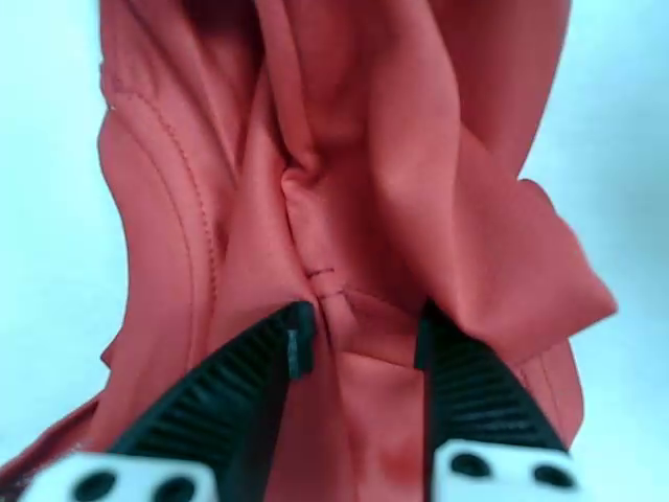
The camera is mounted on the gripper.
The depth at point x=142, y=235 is 146 mm.
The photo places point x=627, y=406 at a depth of 161 mm.
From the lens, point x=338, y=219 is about 143 mm away.
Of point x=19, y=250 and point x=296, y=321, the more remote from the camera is point x=19, y=250.
